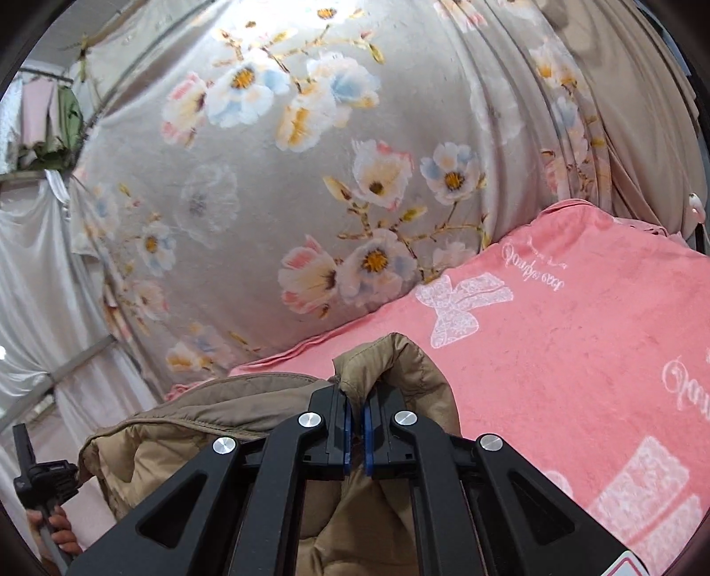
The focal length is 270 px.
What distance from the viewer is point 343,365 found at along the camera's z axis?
0.338 ft

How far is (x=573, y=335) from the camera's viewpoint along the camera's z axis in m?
0.329

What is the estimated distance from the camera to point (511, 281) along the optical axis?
0.586m

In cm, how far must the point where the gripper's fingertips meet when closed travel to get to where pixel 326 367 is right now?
57.1

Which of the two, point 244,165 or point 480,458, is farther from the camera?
point 244,165

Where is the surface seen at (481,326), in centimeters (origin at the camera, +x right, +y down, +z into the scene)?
(24.3, 5.8, 49.8)

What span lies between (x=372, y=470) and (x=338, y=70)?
75.8 cm

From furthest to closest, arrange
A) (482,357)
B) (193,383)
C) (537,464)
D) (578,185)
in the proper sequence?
(193,383) → (578,185) → (482,357) → (537,464)

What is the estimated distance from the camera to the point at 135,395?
2.238 feet

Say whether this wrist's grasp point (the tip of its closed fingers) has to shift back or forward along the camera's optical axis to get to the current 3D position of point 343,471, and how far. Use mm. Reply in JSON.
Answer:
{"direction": "back", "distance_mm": 63}

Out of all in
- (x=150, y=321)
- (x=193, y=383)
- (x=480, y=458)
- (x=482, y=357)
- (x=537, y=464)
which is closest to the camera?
(x=480, y=458)

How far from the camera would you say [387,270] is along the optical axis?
0.742m

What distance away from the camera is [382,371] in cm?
10.5

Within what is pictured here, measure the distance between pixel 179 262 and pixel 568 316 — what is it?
93.2 cm

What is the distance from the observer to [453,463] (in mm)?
59

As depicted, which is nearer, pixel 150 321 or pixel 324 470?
pixel 324 470

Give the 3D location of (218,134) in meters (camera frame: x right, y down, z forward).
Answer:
(-0.344, -0.401, 0.532)

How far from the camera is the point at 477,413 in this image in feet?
1.088

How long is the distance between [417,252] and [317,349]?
15.57 inches

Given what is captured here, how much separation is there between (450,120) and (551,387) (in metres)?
0.637

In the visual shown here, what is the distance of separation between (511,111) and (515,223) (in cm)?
32.4

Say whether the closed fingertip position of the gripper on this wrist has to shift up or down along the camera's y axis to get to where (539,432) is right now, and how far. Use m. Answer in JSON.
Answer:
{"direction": "down", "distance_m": 0.124}

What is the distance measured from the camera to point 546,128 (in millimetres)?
517

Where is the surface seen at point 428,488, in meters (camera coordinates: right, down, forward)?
(0.017, 0.045, 0.051)

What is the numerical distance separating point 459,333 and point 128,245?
95.6 centimetres

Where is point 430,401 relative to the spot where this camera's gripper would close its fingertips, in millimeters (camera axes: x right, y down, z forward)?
(31, 10, -17)

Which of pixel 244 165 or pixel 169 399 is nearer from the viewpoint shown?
pixel 244 165
